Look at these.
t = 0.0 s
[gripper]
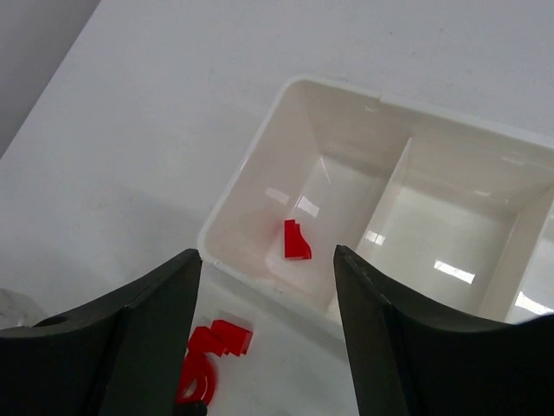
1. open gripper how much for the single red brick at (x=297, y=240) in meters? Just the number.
0.018
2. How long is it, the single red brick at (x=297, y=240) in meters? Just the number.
0.031
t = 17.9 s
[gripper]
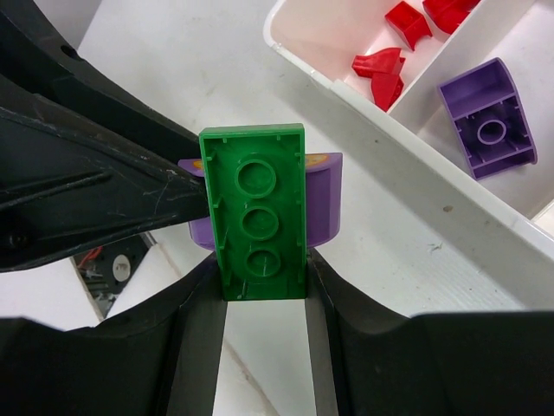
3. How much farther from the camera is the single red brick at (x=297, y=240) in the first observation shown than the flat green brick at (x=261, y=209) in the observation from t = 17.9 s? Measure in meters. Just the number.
0.164
